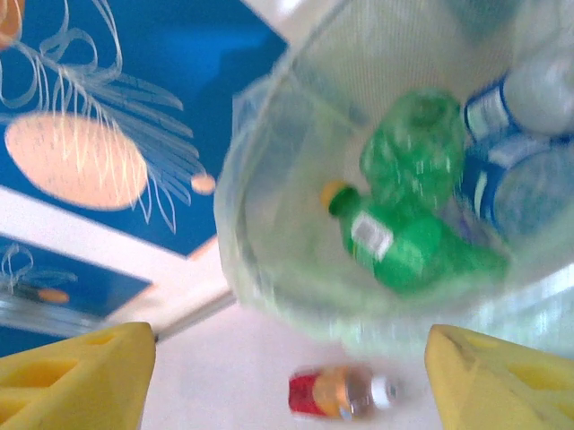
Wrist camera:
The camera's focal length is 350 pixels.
need the TCP aimed at the white cap at <383, 391>, camera frame up or down? Tell me briefly. Down.
What is the forward (approach-axis) distance from the jaw tips to the yellow cap at <334, 187> in centimetres? No need to be exact. Tell me briefly. About 21 centimeters, forward only.
Should the jaws be shifted right to match up with the white cap at <383, 391>? (Y/N) Y
The white printed label at <369, 233> sits on which side of the fingers, left or right? Tell me briefly. I'm going with right.
you're the gripper. is the green bottle at <409, 250> less than 10 centimeters from your fingertips? (Y/N) N
